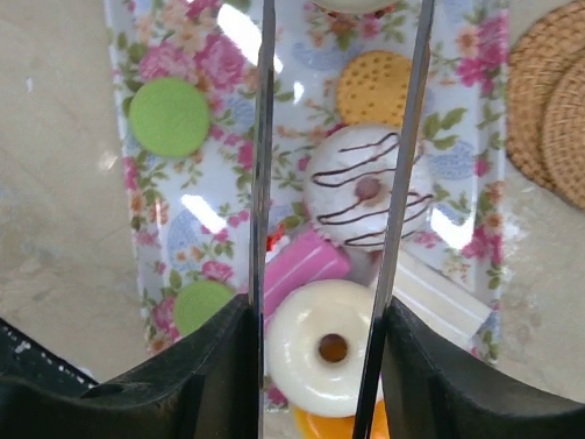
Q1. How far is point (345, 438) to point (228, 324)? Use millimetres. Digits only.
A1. 162

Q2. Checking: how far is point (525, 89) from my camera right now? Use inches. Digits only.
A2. 9.8

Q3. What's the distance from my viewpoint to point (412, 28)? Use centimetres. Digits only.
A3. 25.5

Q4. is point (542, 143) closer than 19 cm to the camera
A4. no

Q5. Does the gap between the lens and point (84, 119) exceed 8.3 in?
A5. yes

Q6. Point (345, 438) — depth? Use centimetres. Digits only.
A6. 23.9

